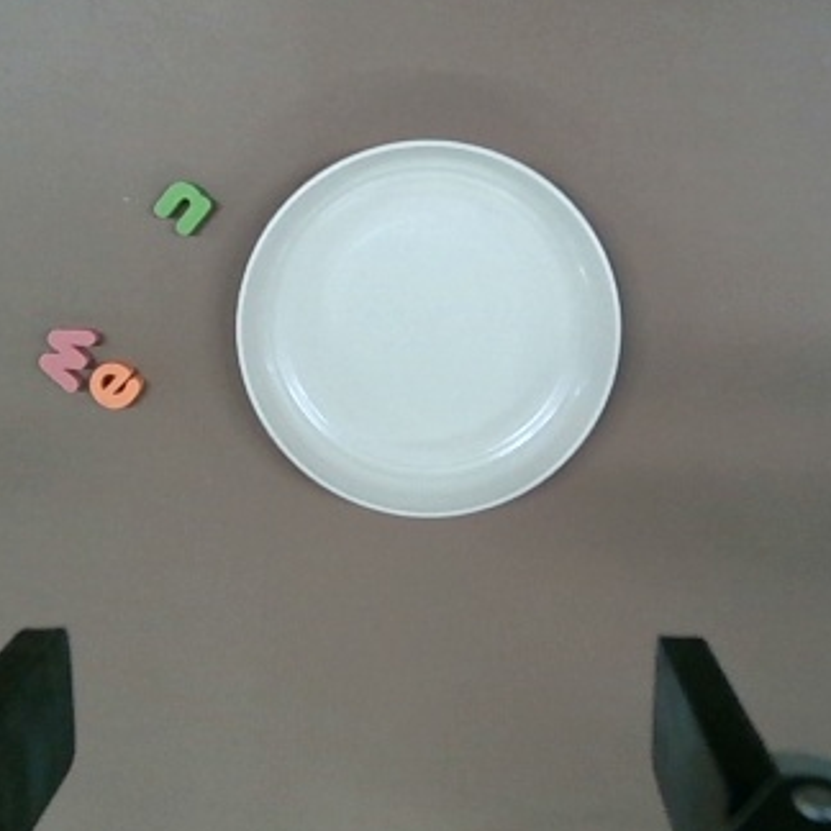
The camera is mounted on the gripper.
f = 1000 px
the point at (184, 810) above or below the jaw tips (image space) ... below
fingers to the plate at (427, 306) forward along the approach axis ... 0.37 metres
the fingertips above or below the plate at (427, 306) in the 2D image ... below
